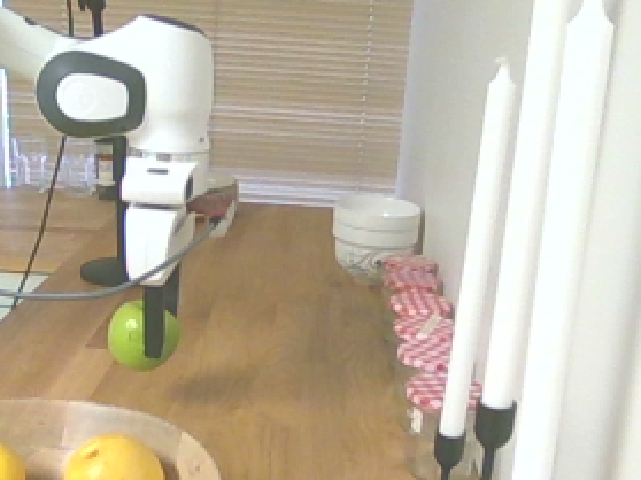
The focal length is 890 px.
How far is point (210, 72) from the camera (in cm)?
89.8
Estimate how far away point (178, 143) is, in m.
0.90
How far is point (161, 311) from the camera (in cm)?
94.8
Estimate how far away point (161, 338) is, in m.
0.96
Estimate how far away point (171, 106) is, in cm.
88.3
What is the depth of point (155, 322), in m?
0.96
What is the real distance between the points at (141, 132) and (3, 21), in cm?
20.6
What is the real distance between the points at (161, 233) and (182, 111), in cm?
12.6
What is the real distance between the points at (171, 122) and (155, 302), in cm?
18.8
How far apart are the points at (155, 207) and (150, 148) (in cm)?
6.7
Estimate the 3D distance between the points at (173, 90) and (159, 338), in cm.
26.3
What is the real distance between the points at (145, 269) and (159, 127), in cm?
14.5
